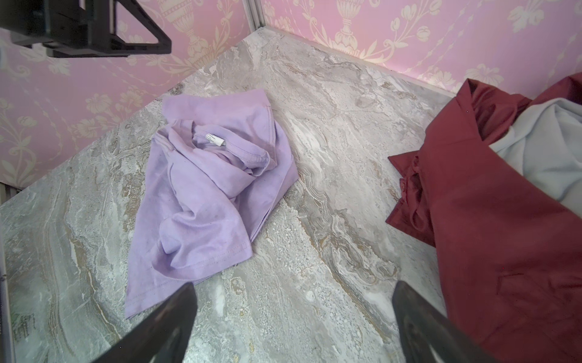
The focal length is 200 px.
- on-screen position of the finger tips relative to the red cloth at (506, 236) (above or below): below
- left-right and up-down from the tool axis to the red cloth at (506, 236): 18 cm right / 3 cm down
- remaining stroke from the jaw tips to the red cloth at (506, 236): 7 cm
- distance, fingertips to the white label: 27 cm
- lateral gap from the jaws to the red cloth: 18 cm right
